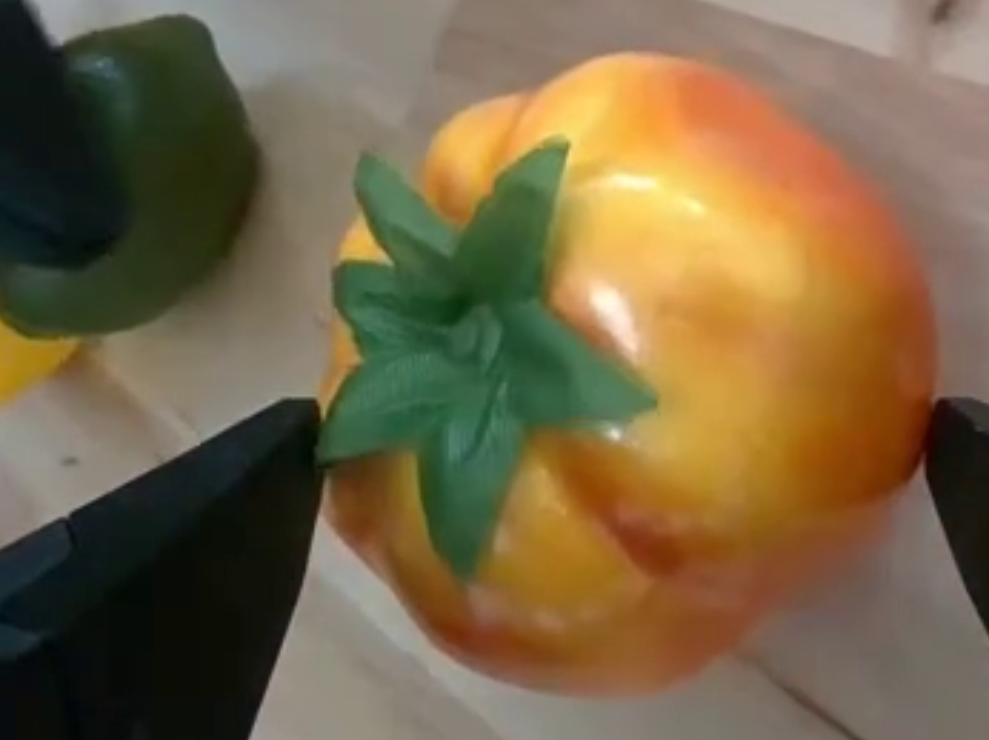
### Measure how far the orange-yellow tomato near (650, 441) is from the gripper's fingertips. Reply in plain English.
Straight-line range from the fingertips to the orange-yellow tomato near (650, 441): 15 mm.

